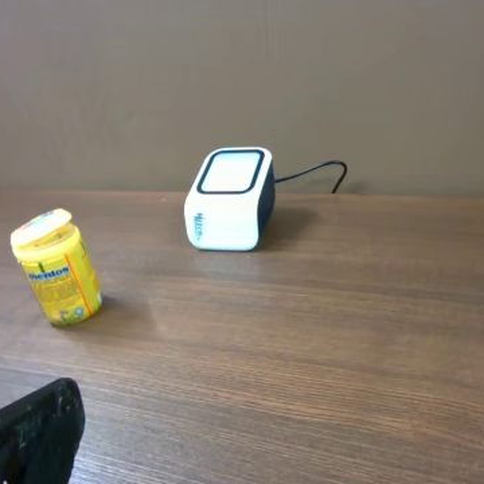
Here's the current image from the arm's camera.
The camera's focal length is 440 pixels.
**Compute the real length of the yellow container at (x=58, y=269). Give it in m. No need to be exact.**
0.10 meters, roughly.

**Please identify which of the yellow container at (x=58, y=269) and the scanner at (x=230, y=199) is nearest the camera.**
The yellow container is the nearer one.

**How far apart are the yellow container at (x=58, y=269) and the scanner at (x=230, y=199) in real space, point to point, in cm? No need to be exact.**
Estimated: 19 centimeters.

